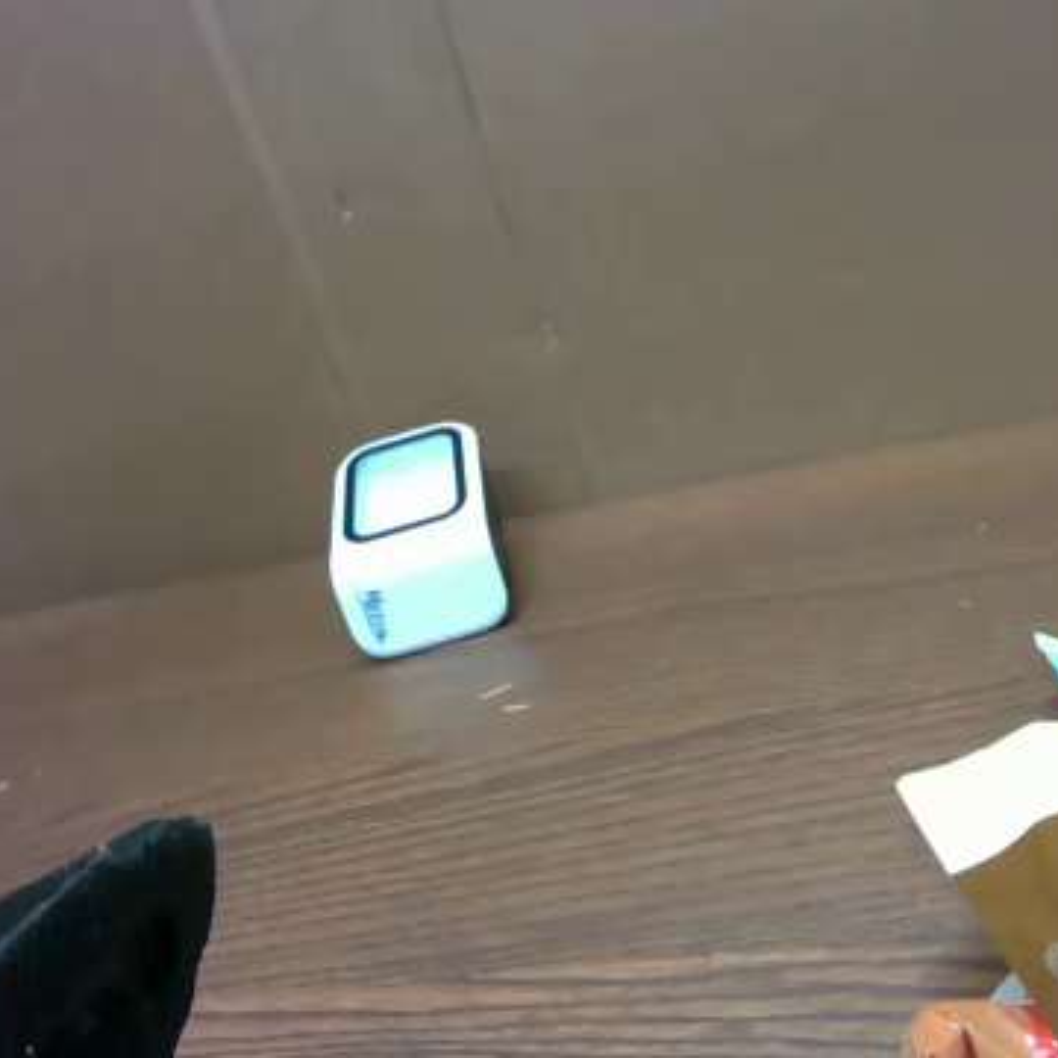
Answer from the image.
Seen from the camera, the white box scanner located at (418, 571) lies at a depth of 20.6 inches.
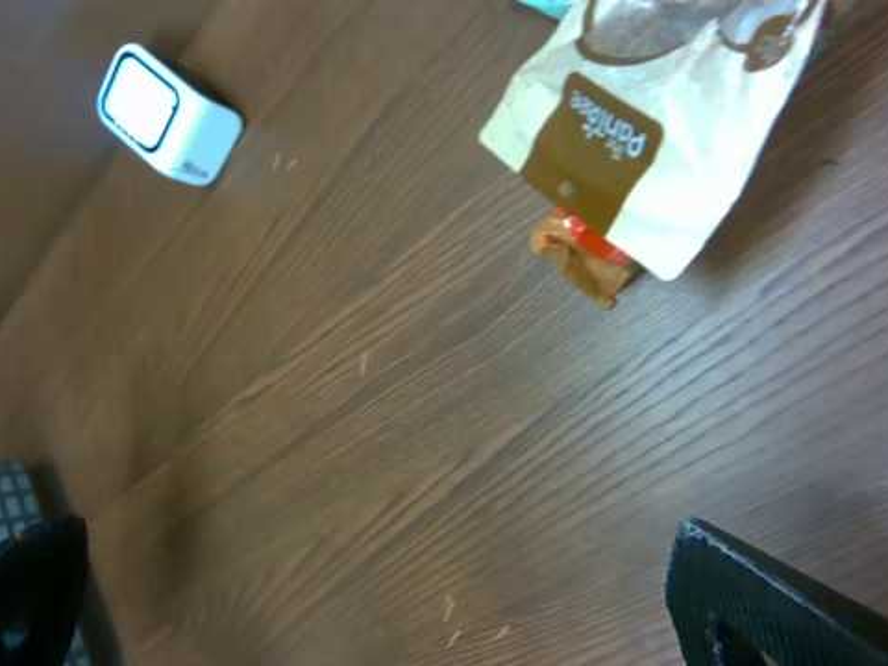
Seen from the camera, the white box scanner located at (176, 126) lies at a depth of 23.0 inches.
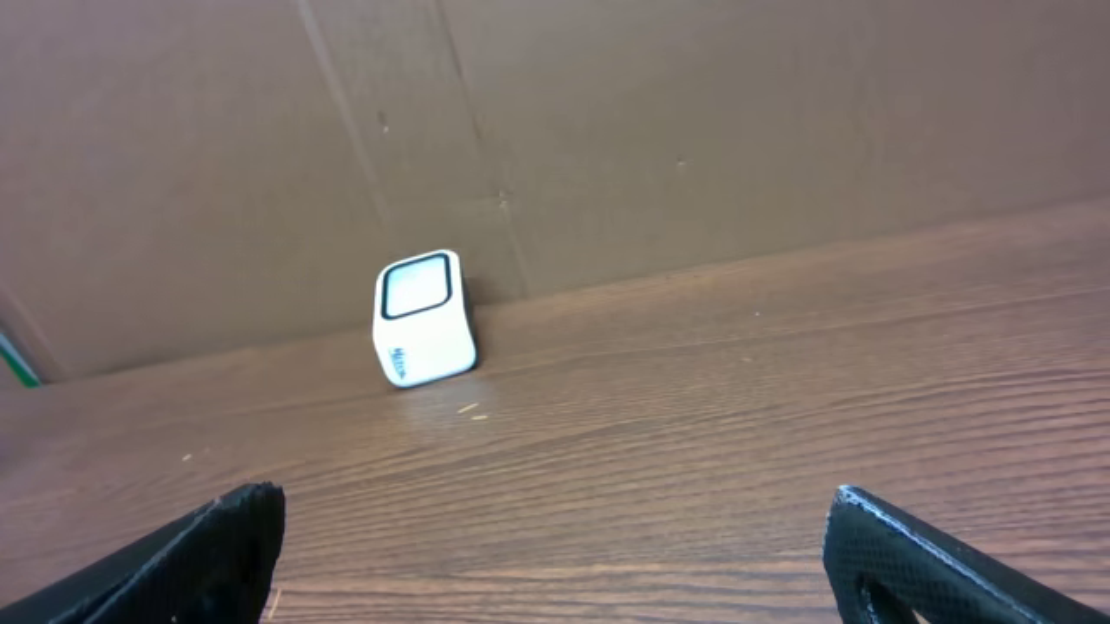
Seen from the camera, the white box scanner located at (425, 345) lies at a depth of 20.9 inches.
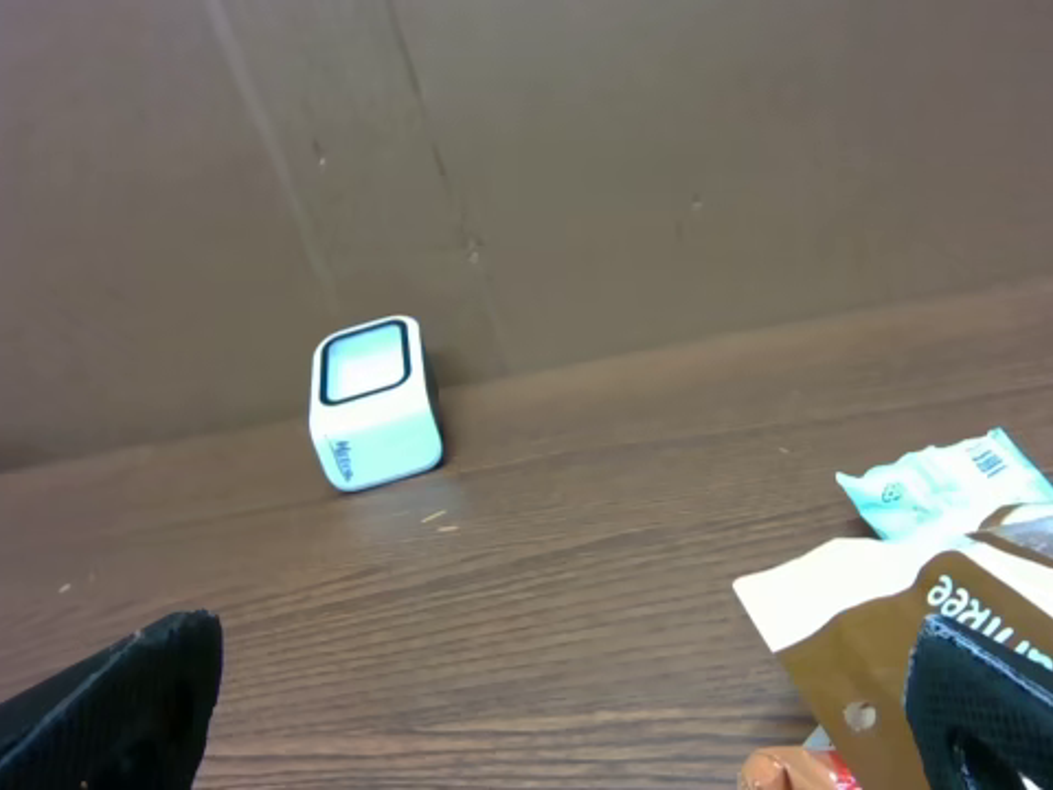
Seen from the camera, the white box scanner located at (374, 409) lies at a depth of 20.6 inches.
